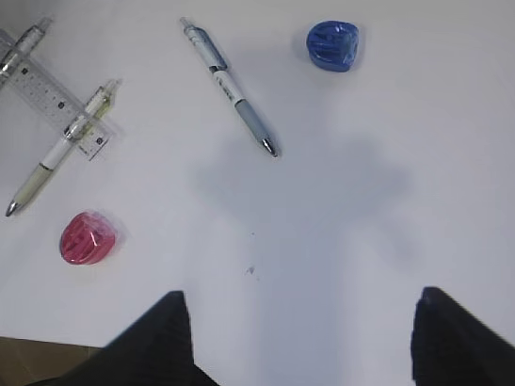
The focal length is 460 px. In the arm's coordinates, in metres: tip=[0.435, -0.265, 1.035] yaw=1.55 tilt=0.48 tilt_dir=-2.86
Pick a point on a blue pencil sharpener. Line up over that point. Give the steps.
Blue pencil sharpener: at (331, 41)
Where the gripper would land: (341, 246)
Gap right in the picture: about -0.006 m
Gap up in the picture: about 0.165 m
Picture right, in the arm's axes = (cos(yaw), sin(yaw)) = (cos(1.55), sin(1.55)) = (0.021, 1.000)
Picture up, in the arm's axes = (-sin(yaw), cos(yaw)) = (-1.000, 0.021)
Move = gap right * picture right + gap up * picture up = -0.006 * (0.021, 1.000) + 0.165 * (-1.000, 0.021) = (-0.165, -0.003) m
Target = tip + move = (0.435, -0.265) + (-0.165, -0.003) = (0.270, -0.268) m
Distance to move = sqrt((-0.165)^2 + (-0.003)^2) = 0.165 m
Lined up to begin with (within 0.02 m)? 0.165 >= 0.02, so no
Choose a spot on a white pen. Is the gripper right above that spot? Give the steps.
White pen: at (99, 103)
Where the gripper would land: (341, 246)
Gap right in the picture: about -0.209 m
Gap up in the picture: about 0.124 m
Picture right, in the arm's axes = (cos(yaw), sin(yaw)) = (cos(1.55), sin(1.55)) = (0.021, 1.000)
Picture up, in the arm's axes = (-sin(yaw), cos(yaw)) = (-1.000, 0.021)
Move = gap right * picture right + gap up * picture up = -0.209 * (0.021, 1.000) + 0.124 * (-1.000, 0.021) = (-0.128, -0.206) m
Target = tip + move = (0.435, -0.265) + (-0.128, -0.206) = (0.307, -0.471) m
Distance to move = sqrt((-0.128)^2 + (-0.206)^2) = 0.243 m
Lined up (within 0.02 m)? 0.243 >= 0.02, so no
